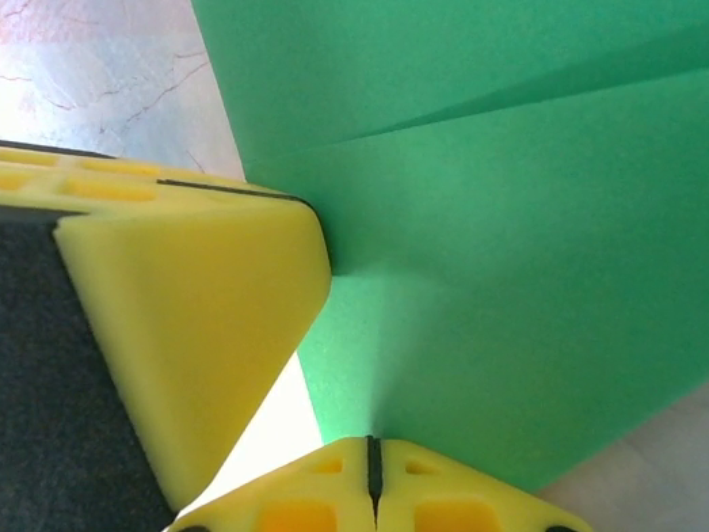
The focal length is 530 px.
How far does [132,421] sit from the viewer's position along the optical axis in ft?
0.180

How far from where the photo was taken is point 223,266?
61mm

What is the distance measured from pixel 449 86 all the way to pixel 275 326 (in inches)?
1.46

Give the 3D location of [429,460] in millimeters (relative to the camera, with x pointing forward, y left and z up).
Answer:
(80, -11, -29)

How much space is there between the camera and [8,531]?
0.053 m

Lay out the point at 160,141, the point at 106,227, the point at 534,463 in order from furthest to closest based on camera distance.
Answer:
1. the point at 160,141
2. the point at 534,463
3. the point at 106,227

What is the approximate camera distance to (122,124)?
0.116 m

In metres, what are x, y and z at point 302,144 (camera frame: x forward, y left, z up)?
(0.080, 0.008, 0.018)

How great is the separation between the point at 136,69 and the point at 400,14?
6.5 centimetres

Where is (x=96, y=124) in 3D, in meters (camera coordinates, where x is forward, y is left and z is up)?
(0.124, 0.059, 0.033)

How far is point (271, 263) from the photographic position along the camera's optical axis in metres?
0.069

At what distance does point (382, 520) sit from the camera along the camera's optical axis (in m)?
0.064

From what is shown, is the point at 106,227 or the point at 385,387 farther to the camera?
the point at 385,387

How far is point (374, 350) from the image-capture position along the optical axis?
3.33 inches

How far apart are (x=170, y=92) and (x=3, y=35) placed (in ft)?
0.253

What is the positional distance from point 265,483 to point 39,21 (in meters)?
0.117

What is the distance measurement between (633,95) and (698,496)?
0.045 meters

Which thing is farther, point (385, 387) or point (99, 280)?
point (385, 387)

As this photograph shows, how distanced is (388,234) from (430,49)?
0.025 metres

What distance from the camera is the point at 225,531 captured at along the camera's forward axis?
2.45 inches

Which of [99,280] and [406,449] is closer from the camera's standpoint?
[99,280]

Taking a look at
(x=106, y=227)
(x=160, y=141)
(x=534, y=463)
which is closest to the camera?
(x=106, y=227)

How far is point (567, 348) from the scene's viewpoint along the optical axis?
0.199ft
